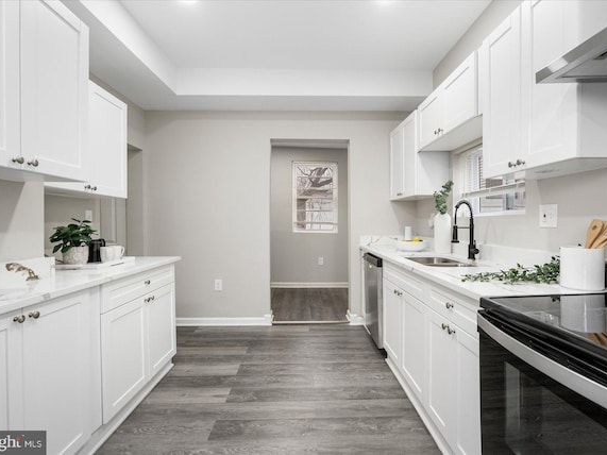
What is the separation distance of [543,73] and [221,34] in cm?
247

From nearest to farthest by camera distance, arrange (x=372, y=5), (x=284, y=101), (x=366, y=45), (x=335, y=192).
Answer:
1. (x=372, y=5)
2. (x=366, y=45)
3. (x=284, y=101)
4. (x=335, y=192)

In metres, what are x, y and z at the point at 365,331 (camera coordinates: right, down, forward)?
(0.67, 1.12, 3.49)

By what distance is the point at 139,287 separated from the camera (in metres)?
2.11

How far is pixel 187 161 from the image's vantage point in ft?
12.4

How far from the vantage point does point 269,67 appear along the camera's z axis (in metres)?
3.29

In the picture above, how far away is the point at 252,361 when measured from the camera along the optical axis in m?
2.71

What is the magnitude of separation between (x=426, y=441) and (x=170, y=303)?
78.5 inches

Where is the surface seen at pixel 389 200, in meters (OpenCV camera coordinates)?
(1.01, -0.32, 3.76)

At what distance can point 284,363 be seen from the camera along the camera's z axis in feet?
8.78

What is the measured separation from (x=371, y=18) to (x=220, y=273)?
292 centimetres

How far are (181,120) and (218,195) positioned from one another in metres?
0.95

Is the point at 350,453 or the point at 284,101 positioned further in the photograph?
the point at 284,101

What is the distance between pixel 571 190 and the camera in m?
1.54

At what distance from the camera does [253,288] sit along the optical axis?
149 inches

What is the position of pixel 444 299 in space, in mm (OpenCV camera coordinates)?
(685, 347, 1549)

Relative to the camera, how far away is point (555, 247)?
5.38ft

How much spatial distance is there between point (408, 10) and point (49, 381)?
3.05 metres

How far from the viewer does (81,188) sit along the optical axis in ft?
6.73

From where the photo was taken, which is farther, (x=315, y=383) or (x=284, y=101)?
(x=284, y=101)

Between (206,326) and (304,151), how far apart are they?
337 centimetres

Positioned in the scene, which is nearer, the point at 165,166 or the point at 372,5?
the point at 372,5

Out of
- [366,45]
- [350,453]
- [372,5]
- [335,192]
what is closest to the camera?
[350,453]
